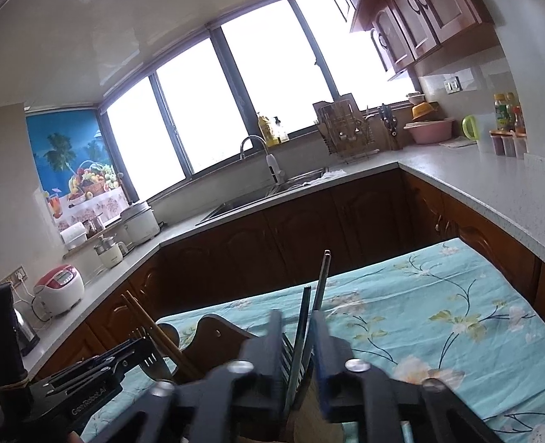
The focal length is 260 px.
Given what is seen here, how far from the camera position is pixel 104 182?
1.935 meters

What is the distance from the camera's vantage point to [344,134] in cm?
143.0

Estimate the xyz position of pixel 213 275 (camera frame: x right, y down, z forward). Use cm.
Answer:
(-35.4, 31.4, 148.0)

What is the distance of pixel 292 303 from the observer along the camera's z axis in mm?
465

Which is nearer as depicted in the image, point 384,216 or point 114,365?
point 114,365

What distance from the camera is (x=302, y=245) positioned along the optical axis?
132.1 cm

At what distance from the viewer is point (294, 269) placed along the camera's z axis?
1.379 m

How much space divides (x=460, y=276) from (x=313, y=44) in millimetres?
1887

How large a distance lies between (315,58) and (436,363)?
6.463ft

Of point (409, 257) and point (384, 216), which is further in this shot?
point (384, 216)

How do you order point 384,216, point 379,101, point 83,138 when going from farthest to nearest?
point 83,138
point 379,101
point 384,216

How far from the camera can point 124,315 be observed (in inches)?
42.08

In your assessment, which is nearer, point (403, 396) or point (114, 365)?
point (403, 396)

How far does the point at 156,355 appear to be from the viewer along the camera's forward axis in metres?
0.200

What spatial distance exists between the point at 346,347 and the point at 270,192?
147.9 cm

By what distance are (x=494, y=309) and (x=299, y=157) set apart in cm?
158.4

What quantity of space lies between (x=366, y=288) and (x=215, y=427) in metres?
0.411

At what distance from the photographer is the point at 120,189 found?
212.0cm

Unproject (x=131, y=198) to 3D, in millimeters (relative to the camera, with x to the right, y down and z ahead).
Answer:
(-1347, -251, 2198)

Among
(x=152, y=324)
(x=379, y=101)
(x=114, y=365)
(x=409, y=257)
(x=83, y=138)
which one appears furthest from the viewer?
(x=83, y=138)

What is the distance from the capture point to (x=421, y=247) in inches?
41.73

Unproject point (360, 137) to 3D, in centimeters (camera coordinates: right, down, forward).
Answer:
(51.3, -51.0, 142.1)

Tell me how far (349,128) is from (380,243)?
0.693 m
